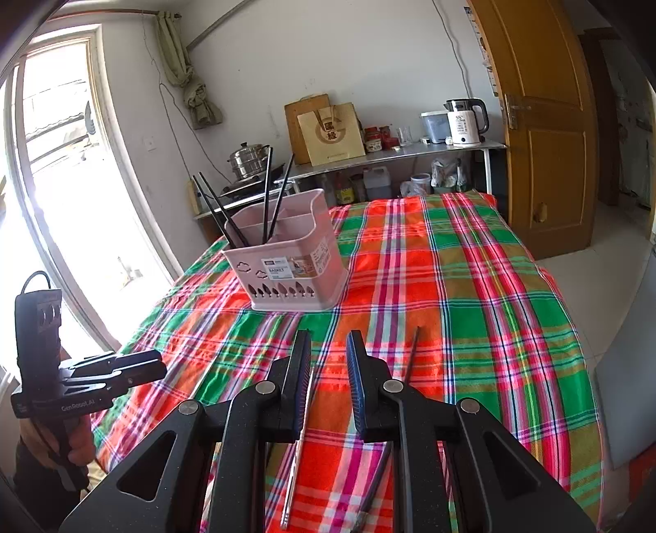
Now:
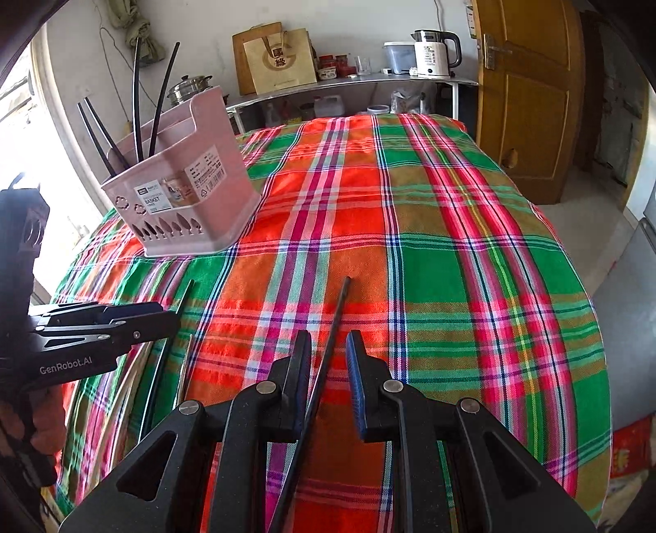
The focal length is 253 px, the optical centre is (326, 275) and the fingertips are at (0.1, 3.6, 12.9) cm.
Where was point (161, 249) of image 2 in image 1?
[271, 305]
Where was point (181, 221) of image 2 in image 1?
[298, 287]
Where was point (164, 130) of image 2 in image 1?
[283, 219]
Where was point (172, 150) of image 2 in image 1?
[303, 240]
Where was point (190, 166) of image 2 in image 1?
[314, 251]
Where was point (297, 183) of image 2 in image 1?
[374, 262]
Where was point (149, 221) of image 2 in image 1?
[268, 284]
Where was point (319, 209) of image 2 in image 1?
[394, 283]
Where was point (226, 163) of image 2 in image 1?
[330, 248]
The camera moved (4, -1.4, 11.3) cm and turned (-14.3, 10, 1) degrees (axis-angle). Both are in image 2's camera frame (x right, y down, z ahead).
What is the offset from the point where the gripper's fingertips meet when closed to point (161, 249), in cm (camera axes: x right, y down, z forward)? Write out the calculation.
Same point in image 1: (271, 305)
Lens distortion: too large to triangulate
Depth by eye ≈ 23.9 cm
Right of the camera ≈ -18.5 cm
Down from the camera ≈ -2.9 cm
Offset = (right, down, depth) − fingertips = (-18.5, -2.9, 23.9) − (0.1, 3.6, 12.9) = (-18.6, -6.5, 11.0) cm
Would closing now pinch that exact spot? no
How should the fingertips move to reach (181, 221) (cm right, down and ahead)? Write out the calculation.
Same point in image 1: (298, 287)
Lens distortion: too large to triangulate
Depth by eye ≈ 20.4 cm
Right of the camera ≈ -13.4 cm
Down from the camera ≈ -5.0 cm
Offset = (right, down, depth) − fingertips = (-13.4, -5.0, 20.4) − (0.1, 3.6, 12.9) = (-13.5, -8.6, 7.5) cm
Would closing now pinch that exact spot? no
